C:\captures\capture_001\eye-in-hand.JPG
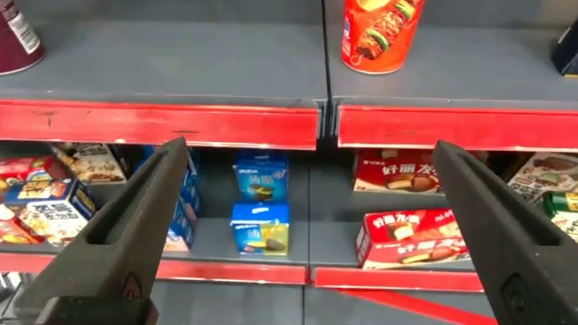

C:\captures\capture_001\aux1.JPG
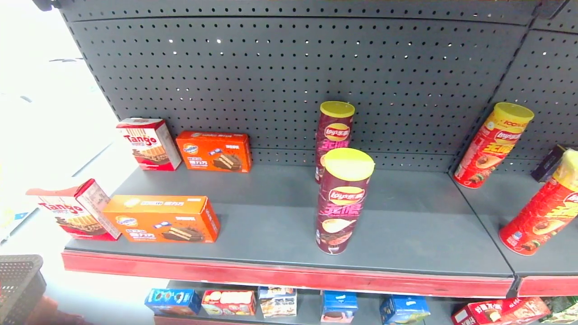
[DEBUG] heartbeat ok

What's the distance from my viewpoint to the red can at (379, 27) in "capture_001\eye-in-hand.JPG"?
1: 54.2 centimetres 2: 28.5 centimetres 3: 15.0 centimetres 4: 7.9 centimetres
2
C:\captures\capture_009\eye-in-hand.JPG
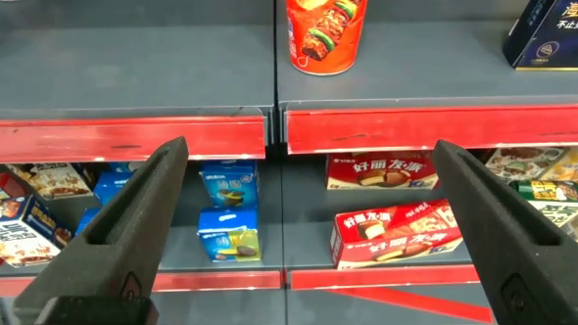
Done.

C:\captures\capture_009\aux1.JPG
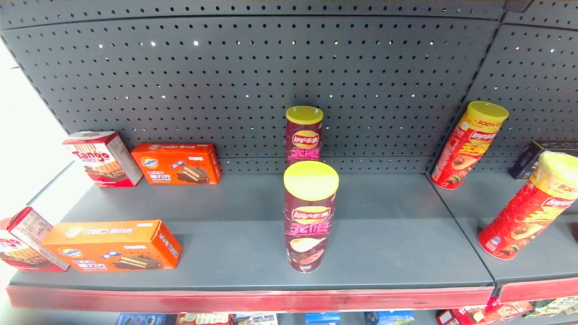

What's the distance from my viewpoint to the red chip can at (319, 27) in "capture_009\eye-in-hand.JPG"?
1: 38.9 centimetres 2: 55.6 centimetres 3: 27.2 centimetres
3
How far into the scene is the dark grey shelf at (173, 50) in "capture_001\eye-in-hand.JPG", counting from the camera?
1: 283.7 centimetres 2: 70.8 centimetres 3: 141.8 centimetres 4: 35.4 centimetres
4
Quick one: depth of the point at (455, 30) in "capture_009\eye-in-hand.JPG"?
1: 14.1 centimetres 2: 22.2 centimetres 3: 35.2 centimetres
3
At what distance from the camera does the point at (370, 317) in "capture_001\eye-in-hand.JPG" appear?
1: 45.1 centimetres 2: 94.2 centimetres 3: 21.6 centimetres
2
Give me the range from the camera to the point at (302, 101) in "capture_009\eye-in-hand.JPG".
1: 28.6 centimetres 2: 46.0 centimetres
1
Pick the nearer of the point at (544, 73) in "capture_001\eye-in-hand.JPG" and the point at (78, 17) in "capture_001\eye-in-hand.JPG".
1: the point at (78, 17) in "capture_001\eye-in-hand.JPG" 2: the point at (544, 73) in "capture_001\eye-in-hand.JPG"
2
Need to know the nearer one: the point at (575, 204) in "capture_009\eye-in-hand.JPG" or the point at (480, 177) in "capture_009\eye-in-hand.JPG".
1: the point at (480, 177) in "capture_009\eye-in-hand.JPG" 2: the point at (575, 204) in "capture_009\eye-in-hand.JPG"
1
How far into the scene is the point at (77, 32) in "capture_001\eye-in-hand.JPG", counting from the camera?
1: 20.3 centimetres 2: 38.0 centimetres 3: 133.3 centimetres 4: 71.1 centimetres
2
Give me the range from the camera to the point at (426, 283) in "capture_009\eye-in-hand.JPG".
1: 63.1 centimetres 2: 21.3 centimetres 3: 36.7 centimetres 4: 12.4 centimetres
1
